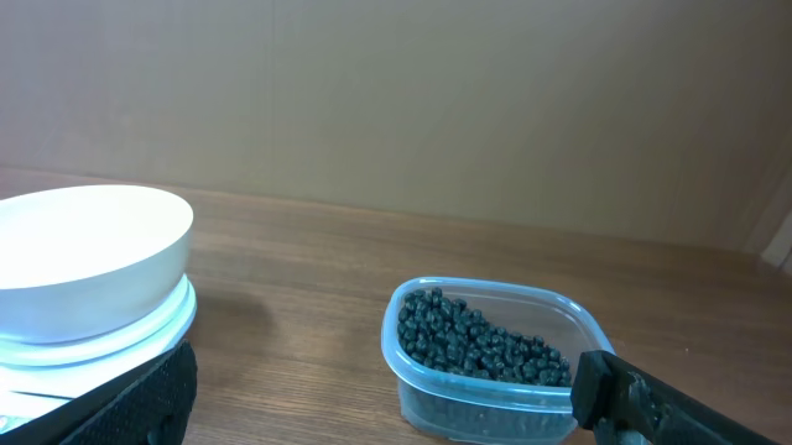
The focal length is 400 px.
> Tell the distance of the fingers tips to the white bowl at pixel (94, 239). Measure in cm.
39
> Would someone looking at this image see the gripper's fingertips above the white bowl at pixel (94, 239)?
no
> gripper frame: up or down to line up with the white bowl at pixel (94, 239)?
down
